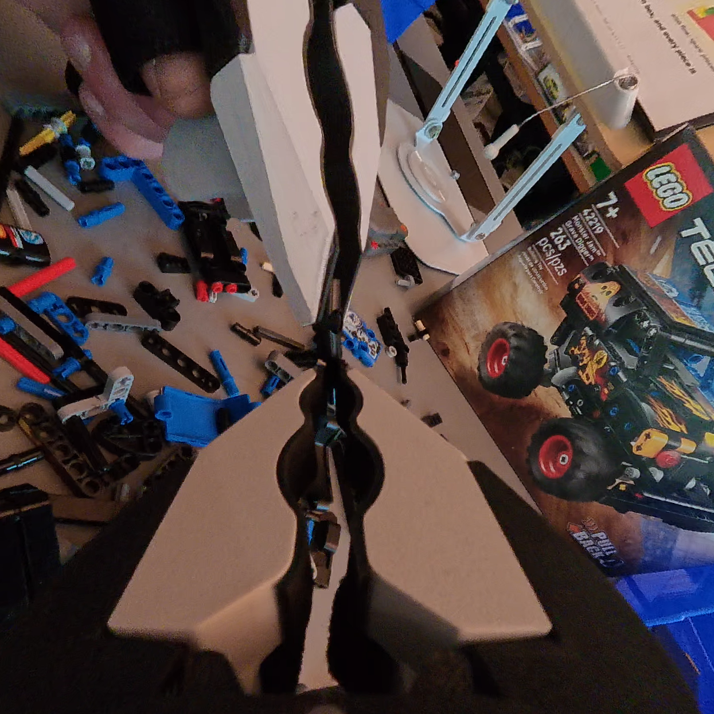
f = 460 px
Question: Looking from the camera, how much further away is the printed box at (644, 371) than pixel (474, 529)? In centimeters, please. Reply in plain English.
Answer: My estimate is 22.7 cm.

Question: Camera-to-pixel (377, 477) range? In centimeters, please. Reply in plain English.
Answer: Its depth is about 9.1 cm.

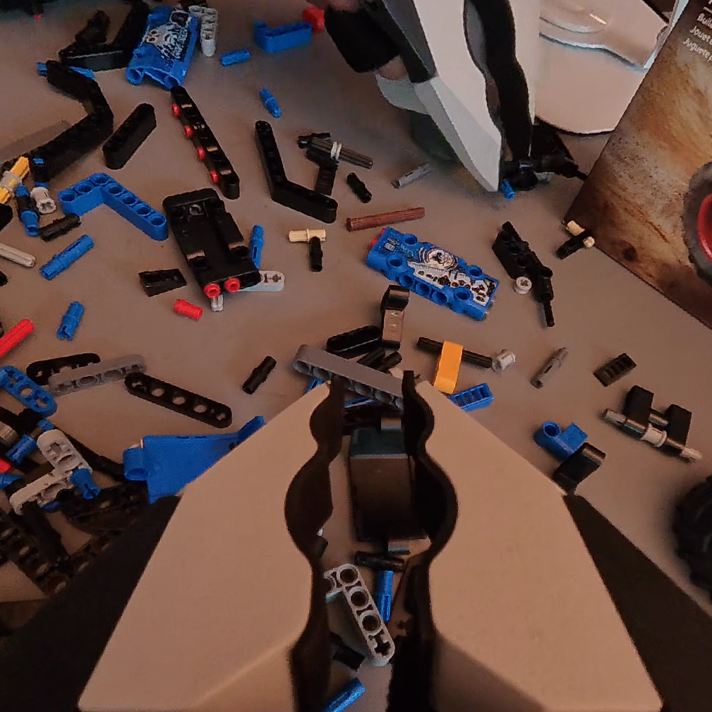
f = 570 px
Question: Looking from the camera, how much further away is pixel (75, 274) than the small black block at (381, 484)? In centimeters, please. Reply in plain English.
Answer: My estimate is 3.8 cm.

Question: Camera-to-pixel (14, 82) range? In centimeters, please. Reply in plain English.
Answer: Its depth is about 29.2 cm.

